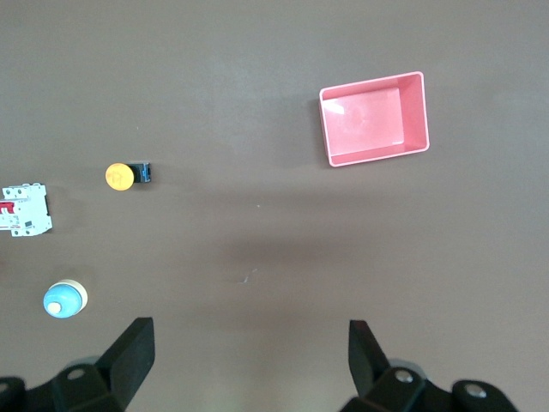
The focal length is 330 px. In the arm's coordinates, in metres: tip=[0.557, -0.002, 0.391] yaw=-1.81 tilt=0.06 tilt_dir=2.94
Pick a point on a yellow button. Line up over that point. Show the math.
Yellow button: pixel (120, 175)
Where the gripper would land: (267, 201)
Error right in the image ≈ -0.205 m
Error up in the image ≈ 0.052 m
Image right, in the arm's axes = (cos(yaw), sin(yaw)) = (cos(-1.81), sin(-1.81)) = (-0.237, -0.972)
Image up, in the arm's axes = (-sin(yaw), cos(yaw)) = (0.972, -0.237)
Move = error right · image right + error up · image up = -0.205 · (-0.237, -0.972) + 0.052 · (0.972, -0.237) = (0.099, 0.187) m
Goal = tip + move = (0.557, -0.002) + (0.099, 0.187) = (0.656, 0.185) m
Length of the move = √(0.099² + 0.187²) = 0.212 m
Lined up to begin with (within 0.02 m)? 0.212 ≥ 0.02, so no
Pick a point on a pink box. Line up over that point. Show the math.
Pink box: pixel (378, 154)
Where the gripper would land: (267, 201)
Error right in the image ≈ 0.170 m
Error up in the image ≈ 0.076 m
Image right, in the arm's axes = (cos(yaw), sin(yaw)) = (cos(-1.81), sin(-1.81)) = (-0.237, -0.972)
Image up, in the arm's axes = (-sin(yaw), cos(yaw)) = (0.972, -0.237)
Move = error right · image right + error up · image up = 0.170 · (-0.237, -0.972) + 0.076 · (0.972, -0.237) = (0.034, -0.183) m
Goal = tip + move = (0.557, -0.002) + (0.034, -0.183) = (0.591, -0.185) m
Length of the move = √(0.034² + (-0.183)²) = 0.186 m
Lined up to begin with (within 0.02 m)? 0.186 ≥ 0.02, so no
